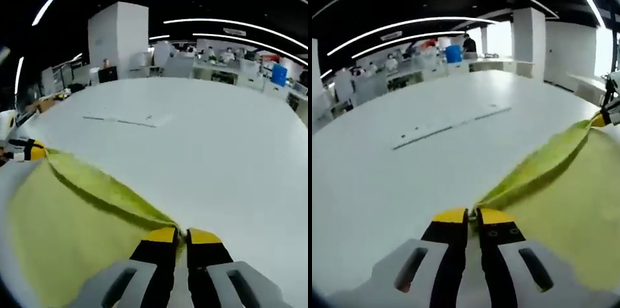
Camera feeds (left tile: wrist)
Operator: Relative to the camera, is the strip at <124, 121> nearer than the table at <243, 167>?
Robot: no
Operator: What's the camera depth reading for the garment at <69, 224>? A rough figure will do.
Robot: 13 cm
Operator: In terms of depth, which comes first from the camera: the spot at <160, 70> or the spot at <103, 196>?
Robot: the spot at <103, 196>
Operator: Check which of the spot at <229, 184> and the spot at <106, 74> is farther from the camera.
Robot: the spot at <106, 74>
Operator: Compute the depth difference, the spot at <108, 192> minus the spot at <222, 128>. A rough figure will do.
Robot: -10 cm
